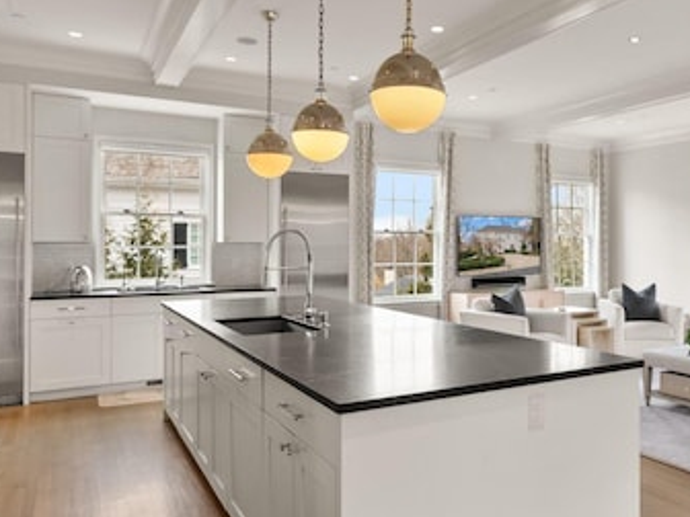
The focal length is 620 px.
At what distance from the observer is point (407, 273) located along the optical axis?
25.2ft

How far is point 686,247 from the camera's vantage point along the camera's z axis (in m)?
7.62

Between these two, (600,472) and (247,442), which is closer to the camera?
(600,472)

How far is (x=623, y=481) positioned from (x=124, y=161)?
228 inches

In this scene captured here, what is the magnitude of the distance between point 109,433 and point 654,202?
7.16 metres

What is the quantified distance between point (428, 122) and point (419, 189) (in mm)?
5166

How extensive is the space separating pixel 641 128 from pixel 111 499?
736cm

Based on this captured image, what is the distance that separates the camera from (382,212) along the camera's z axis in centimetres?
757

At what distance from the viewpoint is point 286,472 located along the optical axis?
2.20 meters

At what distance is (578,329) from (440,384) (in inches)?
205

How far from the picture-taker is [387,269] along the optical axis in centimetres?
759

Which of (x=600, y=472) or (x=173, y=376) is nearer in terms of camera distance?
(x=600, y=472)

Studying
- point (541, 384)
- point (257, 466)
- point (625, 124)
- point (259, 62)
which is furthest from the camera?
point (625, 124)

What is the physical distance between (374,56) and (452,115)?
2.32 meters

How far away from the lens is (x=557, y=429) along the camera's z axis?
204cm

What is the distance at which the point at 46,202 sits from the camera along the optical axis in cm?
593

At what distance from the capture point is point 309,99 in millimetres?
6674

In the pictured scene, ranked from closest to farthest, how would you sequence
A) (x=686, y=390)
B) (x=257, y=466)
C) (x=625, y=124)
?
(x=257, y=466) → (x=686, y=390) → (x=625, y=124)

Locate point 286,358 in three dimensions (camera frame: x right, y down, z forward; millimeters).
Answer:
(-203, 374, 2382)

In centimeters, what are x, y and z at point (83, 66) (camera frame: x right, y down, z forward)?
(-227, -171, 594)

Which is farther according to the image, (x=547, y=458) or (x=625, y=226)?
(x=625, y=226)

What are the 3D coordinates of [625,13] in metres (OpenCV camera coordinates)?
(2.00, -1.76, 4.13)

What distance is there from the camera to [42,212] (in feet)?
19.4
